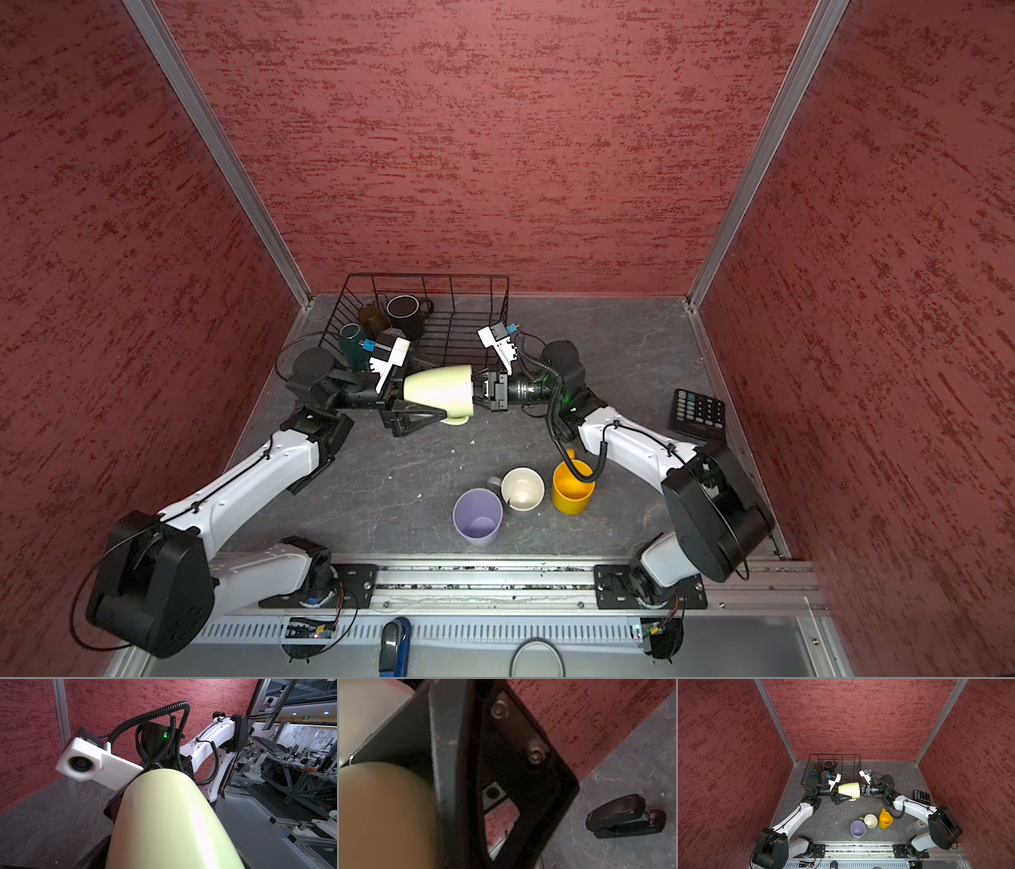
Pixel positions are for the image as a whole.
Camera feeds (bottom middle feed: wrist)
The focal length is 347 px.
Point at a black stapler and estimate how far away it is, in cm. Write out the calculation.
Pixel: (624, 817)
Edges: (585, 819), (665, 812)
Size in pixels = √((665 - 585)² + (819 - 812)²) = 80 px
True size ≈ 10.3 cm
Depth = focal length × true size / size in pixels = 347 × 10.3 / 80 = 44.7 cm
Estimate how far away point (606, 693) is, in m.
0.64
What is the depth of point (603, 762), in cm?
61.6
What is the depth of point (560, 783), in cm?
12.5
